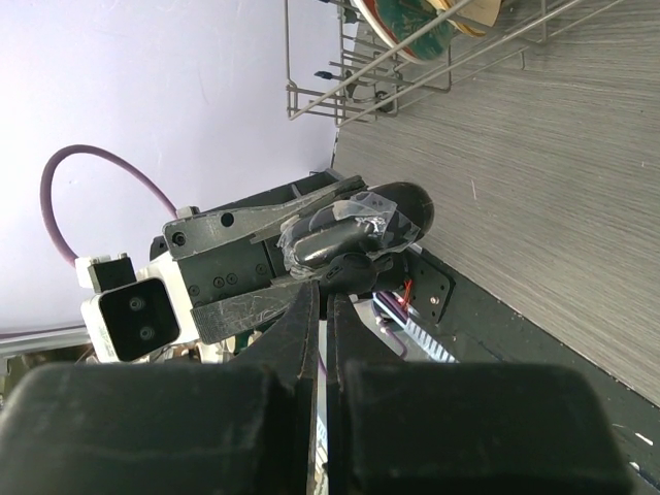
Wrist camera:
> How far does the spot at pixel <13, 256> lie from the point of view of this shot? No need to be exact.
61 cm
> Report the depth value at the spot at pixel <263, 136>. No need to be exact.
72 cm
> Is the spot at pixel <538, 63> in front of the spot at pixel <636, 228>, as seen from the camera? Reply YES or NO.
NO
